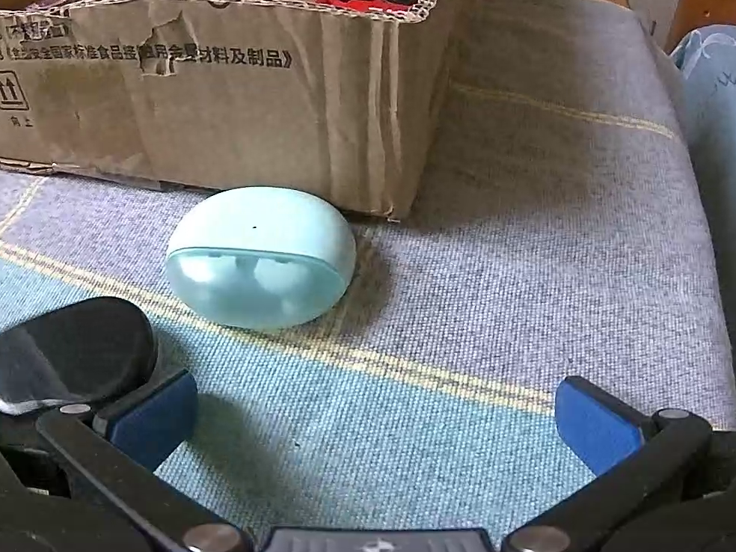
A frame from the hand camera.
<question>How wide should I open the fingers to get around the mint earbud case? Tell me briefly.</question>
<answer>A gripper closing on the mint earbud case needs an opening of about 58 millimeters.</answer>
